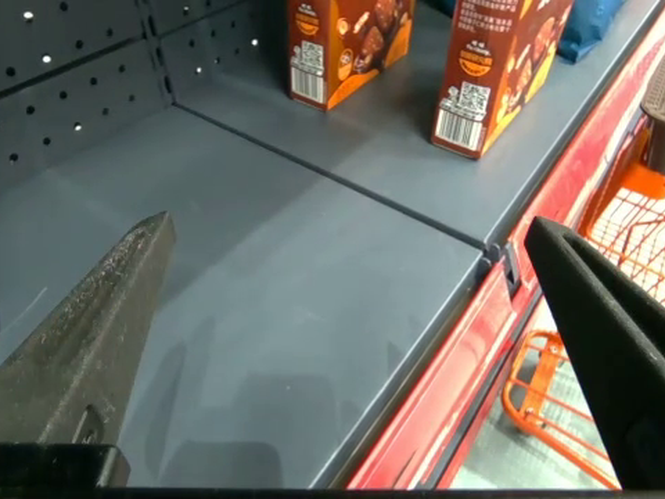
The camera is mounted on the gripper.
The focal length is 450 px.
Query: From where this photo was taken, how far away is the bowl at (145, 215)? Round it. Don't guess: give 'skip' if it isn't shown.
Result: skip
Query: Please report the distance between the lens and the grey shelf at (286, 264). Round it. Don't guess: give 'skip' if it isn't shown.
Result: Maybe 29cm.
